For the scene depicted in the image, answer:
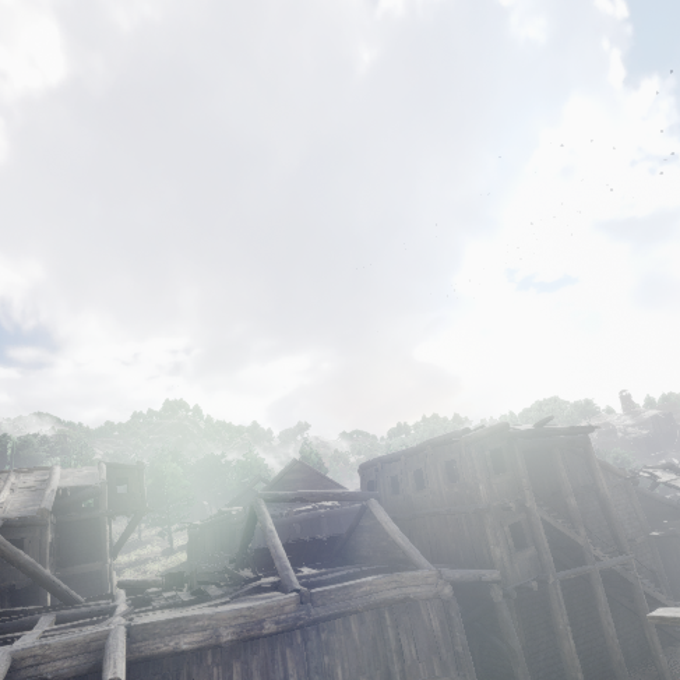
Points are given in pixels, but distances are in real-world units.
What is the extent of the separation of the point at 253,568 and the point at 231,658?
4513mm

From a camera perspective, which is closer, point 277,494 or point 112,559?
point 277,494

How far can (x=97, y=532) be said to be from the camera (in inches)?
1007

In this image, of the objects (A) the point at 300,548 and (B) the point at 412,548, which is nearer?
(B) the point at 412,548

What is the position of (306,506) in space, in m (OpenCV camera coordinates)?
(-2.31, 11.84, 29.90)

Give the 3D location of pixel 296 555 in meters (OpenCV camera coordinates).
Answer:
(-2.01, 10.27, 19.93)

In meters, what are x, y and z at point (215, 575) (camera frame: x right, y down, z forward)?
(-4.15, 8.03, 14.16)

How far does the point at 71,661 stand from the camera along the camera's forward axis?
9.38 meters

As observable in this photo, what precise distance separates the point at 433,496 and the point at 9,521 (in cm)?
2000

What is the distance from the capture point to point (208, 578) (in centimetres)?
1397

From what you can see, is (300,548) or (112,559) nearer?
(300,548)

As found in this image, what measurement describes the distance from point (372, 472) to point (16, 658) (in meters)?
16.6

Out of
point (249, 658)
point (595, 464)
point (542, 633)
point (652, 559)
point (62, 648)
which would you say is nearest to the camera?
point (62, 648)

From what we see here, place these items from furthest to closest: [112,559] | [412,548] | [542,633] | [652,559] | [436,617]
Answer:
[112,559] → [652,559] → [542,633] → [412,548] → [436,617]

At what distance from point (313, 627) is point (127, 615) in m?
5.14

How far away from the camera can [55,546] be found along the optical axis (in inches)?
895

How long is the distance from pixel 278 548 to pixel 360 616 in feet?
11.3

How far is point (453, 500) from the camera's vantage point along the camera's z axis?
1742 centimetres

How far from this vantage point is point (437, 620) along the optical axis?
12.9 metres

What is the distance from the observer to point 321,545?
19716mm

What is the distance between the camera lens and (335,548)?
66.5ft

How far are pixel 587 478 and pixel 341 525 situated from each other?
1732 centimetres

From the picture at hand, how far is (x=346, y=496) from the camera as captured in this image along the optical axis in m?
18.1
